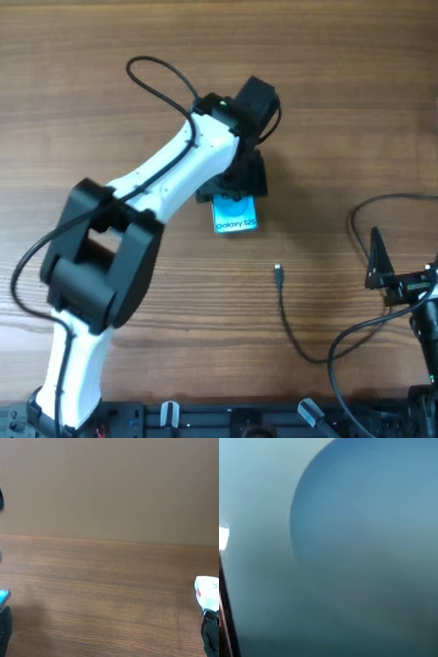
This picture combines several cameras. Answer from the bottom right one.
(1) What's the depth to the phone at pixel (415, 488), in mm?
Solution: around 72 millimetres
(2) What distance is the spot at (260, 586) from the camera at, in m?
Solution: around 0.08 metres
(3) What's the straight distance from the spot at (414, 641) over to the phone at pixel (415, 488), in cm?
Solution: around 3 centimetres
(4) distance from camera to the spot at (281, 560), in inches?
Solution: around 3 inches
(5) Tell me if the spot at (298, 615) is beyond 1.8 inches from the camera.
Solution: yes
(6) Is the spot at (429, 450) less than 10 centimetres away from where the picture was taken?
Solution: yes
